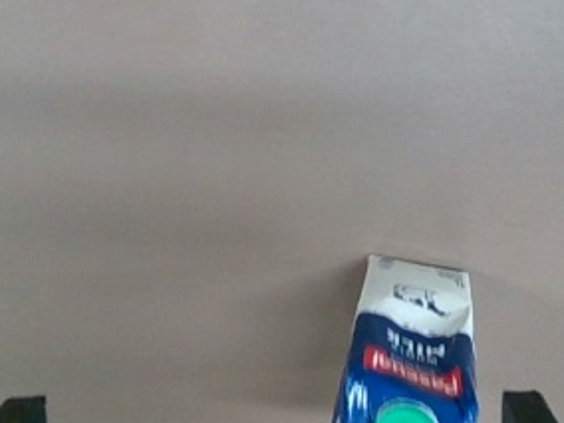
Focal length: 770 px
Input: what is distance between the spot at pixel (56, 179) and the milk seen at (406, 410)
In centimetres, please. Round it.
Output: roughly 33 centimetres
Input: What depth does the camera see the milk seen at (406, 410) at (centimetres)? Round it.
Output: roughly 39 centimetres
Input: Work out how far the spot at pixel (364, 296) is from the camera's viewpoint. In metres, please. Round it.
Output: roughly 0.51 metres
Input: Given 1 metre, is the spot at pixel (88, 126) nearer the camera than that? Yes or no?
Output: yes
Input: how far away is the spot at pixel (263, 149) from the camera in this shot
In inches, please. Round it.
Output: roughly 22 inches
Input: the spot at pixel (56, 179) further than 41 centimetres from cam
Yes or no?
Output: yes
